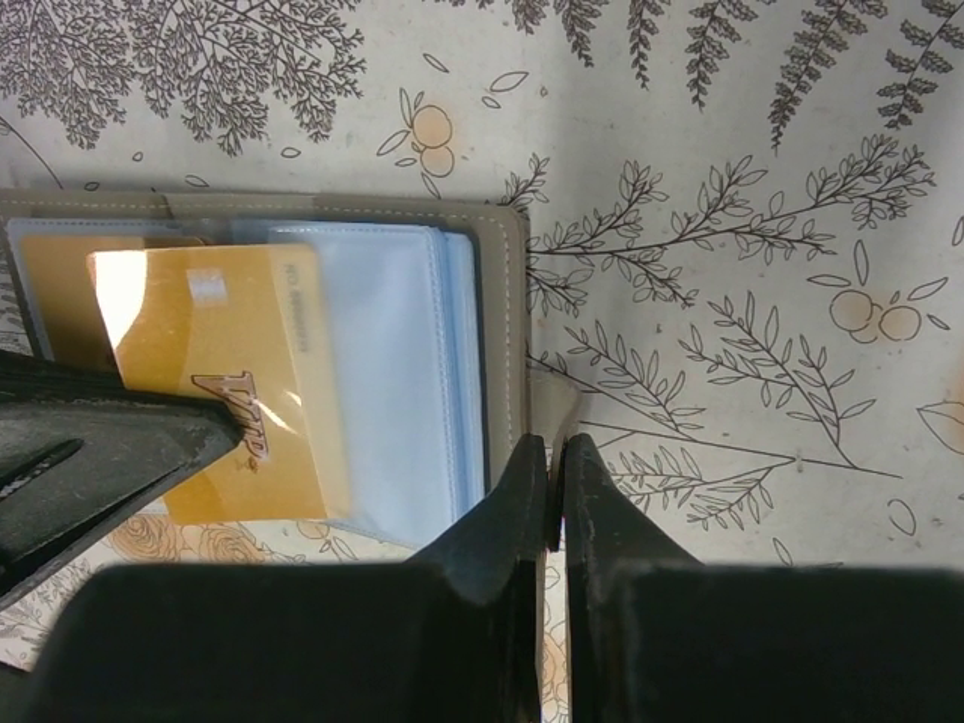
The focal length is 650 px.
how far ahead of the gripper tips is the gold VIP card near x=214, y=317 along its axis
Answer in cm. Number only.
3.6
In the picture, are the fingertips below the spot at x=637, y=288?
yes
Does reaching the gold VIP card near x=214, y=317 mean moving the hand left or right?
left
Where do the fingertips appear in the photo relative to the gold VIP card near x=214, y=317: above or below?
below
